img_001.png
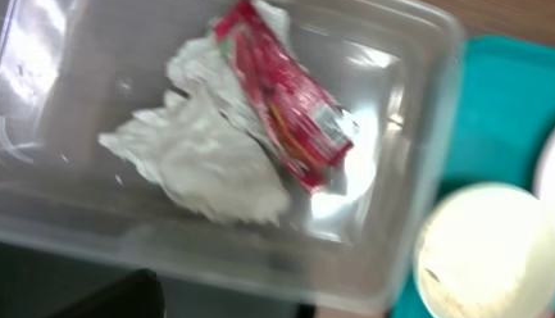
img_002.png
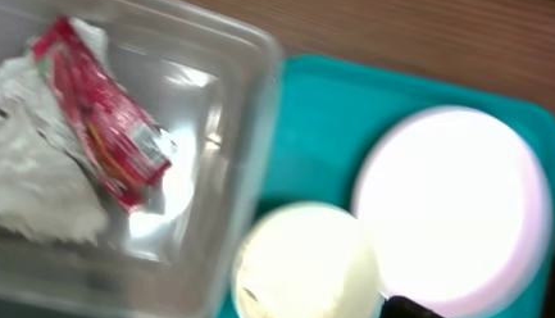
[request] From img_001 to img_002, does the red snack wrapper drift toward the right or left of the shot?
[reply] Left.
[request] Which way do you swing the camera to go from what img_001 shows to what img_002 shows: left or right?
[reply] Right.
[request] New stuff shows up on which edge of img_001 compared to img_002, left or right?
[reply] Left.
